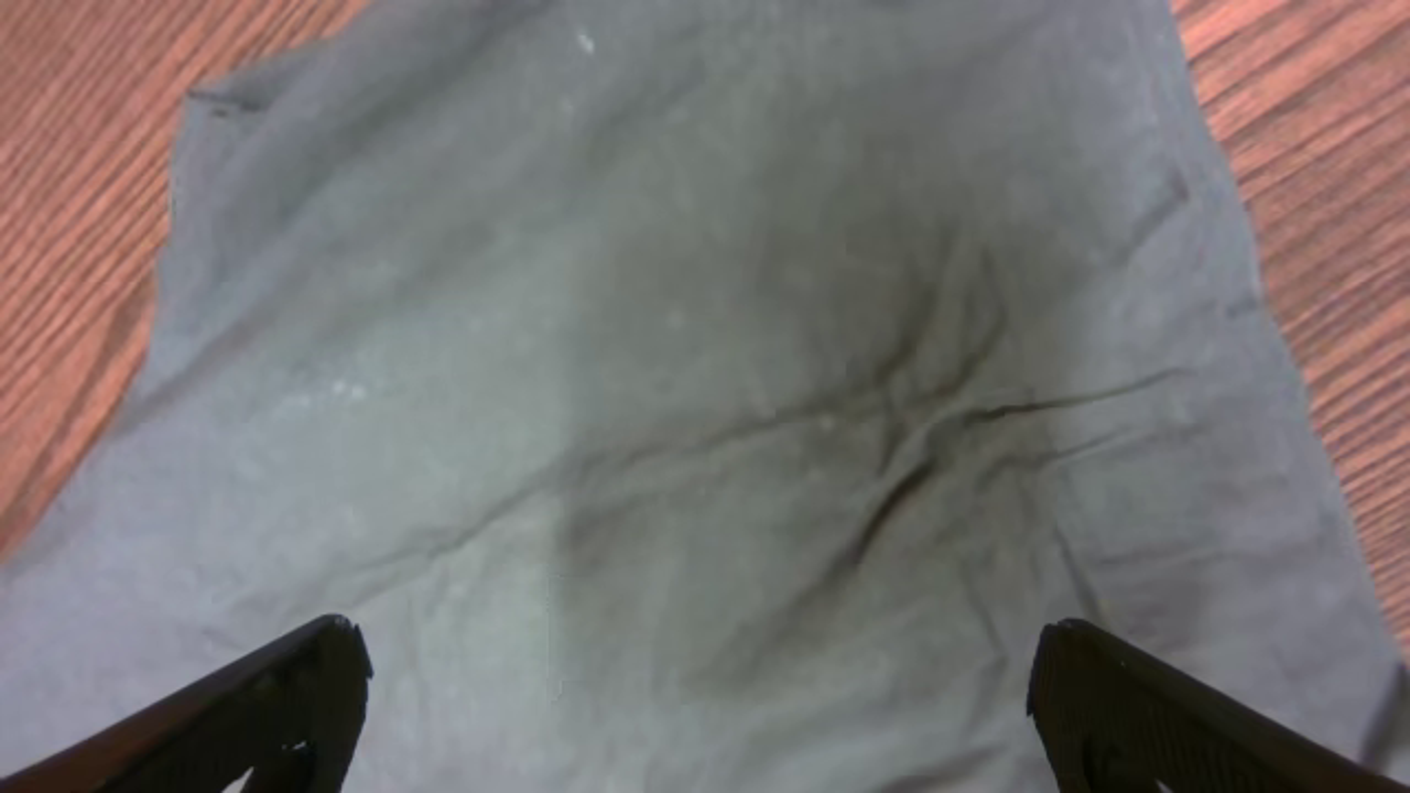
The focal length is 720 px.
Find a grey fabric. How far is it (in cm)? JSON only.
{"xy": [721, 375], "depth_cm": 18.2}
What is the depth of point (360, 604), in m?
0.214
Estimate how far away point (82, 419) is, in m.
0.220
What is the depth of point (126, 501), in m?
0.223
